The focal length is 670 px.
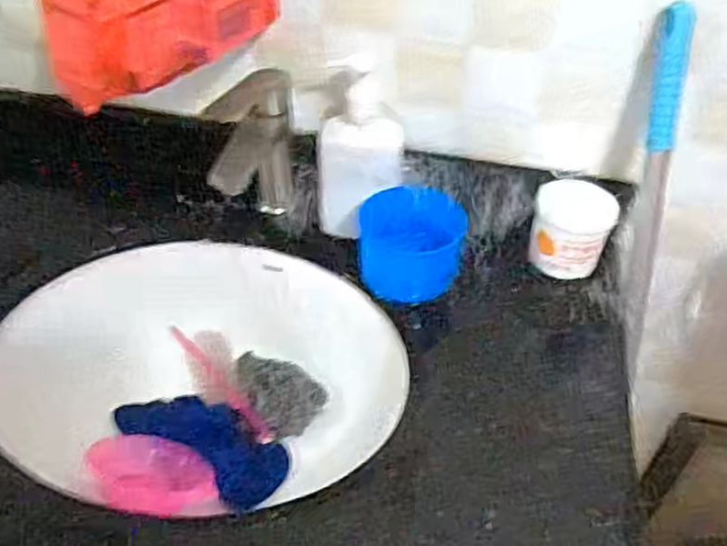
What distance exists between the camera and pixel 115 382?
2.436 feet

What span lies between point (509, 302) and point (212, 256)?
33.7 centimetres

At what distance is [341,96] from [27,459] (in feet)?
1.531

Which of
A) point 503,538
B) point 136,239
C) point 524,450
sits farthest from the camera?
point 136,239

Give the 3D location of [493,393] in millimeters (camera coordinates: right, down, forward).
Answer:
(119, 110, 606)

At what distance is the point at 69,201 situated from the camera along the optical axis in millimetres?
741

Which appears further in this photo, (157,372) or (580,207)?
(157,372)

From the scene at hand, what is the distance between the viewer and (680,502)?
102.7 cm

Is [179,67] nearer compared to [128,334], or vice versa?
[179,67]

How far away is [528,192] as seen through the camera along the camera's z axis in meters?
0.710

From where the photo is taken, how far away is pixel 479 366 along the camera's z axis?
633 mm

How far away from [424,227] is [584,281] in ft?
0.601

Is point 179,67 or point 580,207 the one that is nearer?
point 179,67

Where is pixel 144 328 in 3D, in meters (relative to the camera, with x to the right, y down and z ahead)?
(-0.248, 0.063, 0.769)

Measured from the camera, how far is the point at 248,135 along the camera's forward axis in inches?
26.99

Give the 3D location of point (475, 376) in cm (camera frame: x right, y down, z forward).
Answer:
(10.6, 9.7, 62.4)

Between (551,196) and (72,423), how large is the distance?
1.782 feet

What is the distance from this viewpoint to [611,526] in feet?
1.663

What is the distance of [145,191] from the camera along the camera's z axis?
0.763 meters

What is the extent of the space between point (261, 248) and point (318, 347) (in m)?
0.132

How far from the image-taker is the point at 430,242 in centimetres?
67.0

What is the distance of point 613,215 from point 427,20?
269mm

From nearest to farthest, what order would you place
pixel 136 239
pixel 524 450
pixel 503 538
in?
pixel 503 538, pixel 524 450, pixel 136 239
